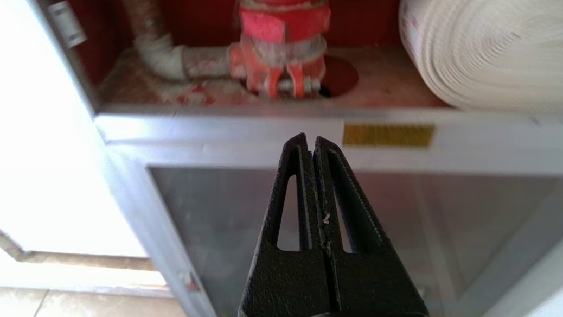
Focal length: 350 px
(1) Is it more than 70 inches from the camera to the surface at column 64, row 304?
Solution: No
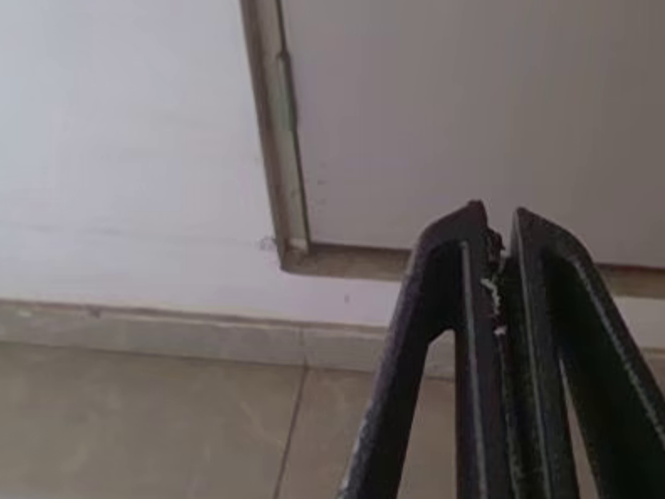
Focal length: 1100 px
(2) Is it more than 19 inches from the camera to the surface at column 544, row 17?
Solution: Yes
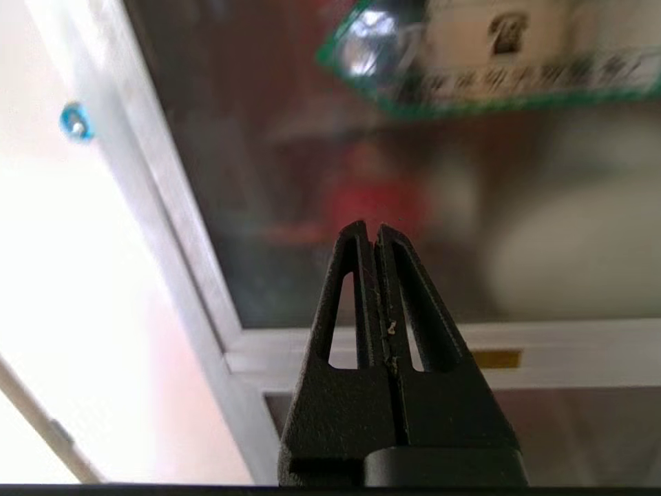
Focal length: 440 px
(3) Is it more than 29 inches from the camera to the surface at column 217, row 442?
Solution: Yes
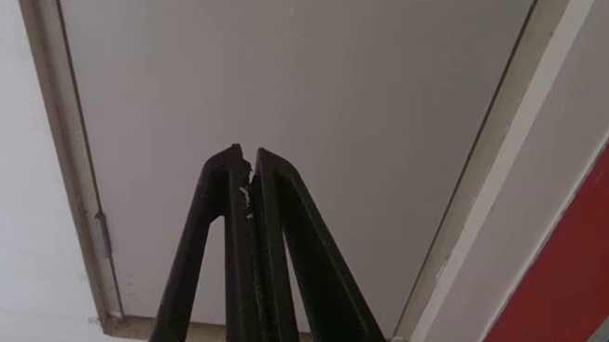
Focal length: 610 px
(4) Is it more than 20 inches from the camera to the surface at column 582, row 206?
Solution: Yes
